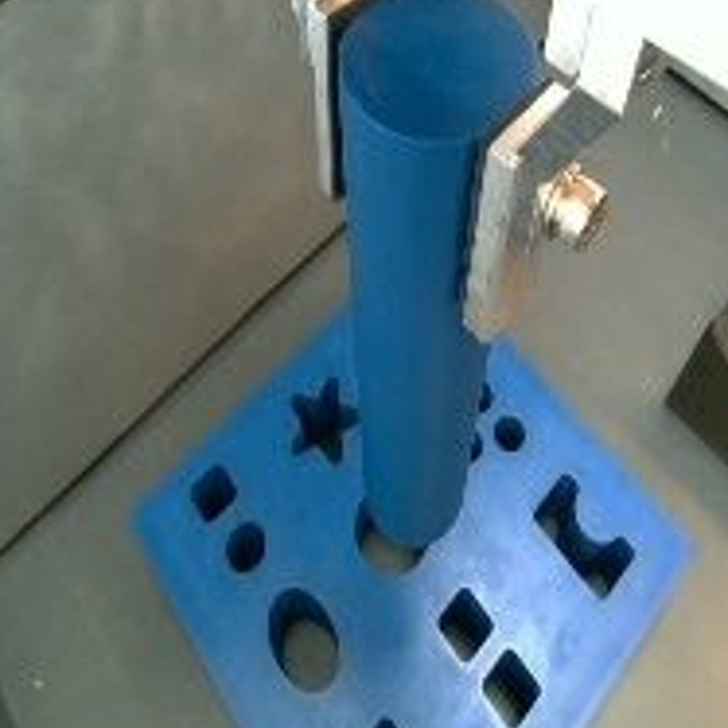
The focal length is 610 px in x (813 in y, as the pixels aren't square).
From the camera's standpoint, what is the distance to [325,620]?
0.343 metres

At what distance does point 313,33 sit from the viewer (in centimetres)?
12.9

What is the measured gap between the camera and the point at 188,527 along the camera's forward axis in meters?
0.349

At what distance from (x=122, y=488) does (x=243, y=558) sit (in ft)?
0.345

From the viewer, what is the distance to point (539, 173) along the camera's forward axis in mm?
106

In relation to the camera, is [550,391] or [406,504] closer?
[406,504]

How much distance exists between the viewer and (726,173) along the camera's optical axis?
50.4cm

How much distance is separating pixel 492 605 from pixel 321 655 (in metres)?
0.107

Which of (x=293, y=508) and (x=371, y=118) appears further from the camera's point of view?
(x=293, y=508)

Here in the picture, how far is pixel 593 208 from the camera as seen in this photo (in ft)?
0.367

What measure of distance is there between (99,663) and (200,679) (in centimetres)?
6.3

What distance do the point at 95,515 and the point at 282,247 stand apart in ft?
0.634

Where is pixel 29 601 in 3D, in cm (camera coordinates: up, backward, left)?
(-11.2, -38.7, 20.9)

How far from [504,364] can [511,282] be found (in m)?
0.263

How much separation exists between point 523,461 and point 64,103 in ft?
1.064

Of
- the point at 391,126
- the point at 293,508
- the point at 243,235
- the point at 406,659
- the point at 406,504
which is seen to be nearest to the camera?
the point at 391,126

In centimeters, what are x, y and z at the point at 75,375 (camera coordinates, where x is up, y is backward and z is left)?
(-0.6, -40.4, 18.9)

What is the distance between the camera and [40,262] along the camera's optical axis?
1.258 feet

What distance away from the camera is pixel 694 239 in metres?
0.477

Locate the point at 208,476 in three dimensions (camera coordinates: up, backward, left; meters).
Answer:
(-0.050, -0.366, 0.092)

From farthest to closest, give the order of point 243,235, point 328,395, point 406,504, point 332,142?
point 243,235 → point 328,395 → point 406,504 → point 332,142

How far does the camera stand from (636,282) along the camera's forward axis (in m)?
0.463
